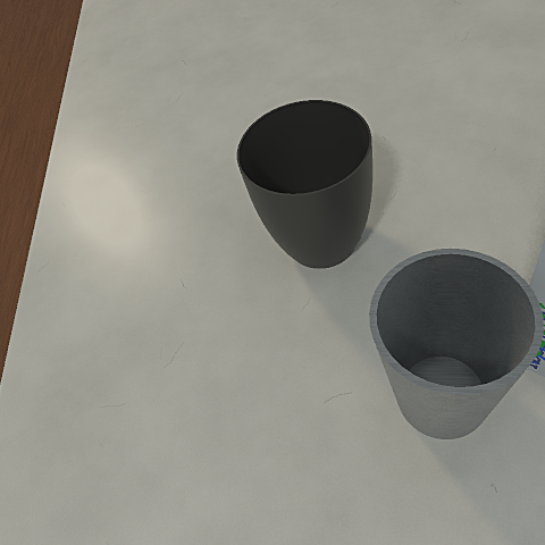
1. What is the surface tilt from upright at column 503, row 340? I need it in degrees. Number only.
7
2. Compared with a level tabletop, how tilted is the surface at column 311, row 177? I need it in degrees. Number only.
78
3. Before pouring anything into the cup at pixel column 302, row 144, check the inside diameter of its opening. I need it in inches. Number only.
2.7
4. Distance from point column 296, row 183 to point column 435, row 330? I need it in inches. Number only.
5.3
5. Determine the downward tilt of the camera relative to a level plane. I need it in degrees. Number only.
53
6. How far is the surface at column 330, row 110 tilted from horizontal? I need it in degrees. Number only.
90
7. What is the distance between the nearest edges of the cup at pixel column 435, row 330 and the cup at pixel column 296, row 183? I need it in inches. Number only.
2.2
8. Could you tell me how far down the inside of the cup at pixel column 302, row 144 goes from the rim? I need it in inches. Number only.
3.0
